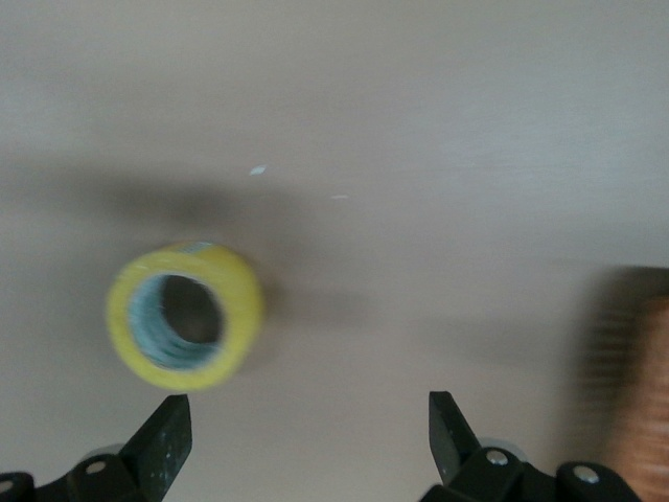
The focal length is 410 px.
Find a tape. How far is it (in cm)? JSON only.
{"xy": [172, 363], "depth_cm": 32.0}
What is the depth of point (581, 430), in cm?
33.7
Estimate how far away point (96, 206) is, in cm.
33.5
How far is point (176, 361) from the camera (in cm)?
32.3
